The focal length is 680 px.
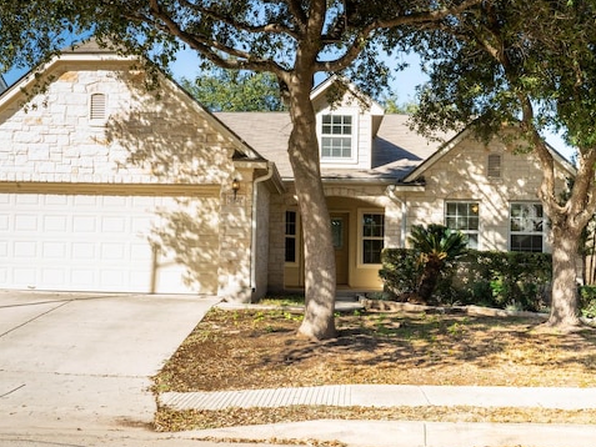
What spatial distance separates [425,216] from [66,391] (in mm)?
11831

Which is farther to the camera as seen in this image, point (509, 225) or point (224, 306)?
point (509, 225)

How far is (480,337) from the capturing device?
39.0 feet

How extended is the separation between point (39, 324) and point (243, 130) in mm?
10779

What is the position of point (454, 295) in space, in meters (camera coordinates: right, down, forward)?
(3.94, 1.81, 17.22)

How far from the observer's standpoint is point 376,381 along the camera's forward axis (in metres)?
9.16

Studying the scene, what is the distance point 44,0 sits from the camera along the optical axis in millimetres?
10212

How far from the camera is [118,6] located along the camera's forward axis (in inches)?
443

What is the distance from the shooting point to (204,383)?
363 inches

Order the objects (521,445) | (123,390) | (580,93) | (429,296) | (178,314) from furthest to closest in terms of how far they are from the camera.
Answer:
(429,296) → (178,314) → (580,93) → (123,390) → (521,445)

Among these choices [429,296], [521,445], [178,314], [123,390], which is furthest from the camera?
[429,296]

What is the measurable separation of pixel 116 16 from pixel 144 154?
4615 mm

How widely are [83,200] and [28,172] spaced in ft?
4.49

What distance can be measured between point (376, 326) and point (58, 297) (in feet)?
23.0

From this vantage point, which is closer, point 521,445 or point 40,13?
point 521,445

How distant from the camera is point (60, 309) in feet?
44.5

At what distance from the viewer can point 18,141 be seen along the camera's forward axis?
15.7 metres

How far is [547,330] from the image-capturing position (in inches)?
484

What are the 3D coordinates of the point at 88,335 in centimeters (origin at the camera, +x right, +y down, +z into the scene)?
(-361, 192, 1172)

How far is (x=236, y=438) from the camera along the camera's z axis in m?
6.84

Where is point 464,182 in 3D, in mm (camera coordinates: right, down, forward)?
(4464, -1090, 18357)

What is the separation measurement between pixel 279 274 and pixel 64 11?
388 inches

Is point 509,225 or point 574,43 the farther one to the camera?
point 509,225
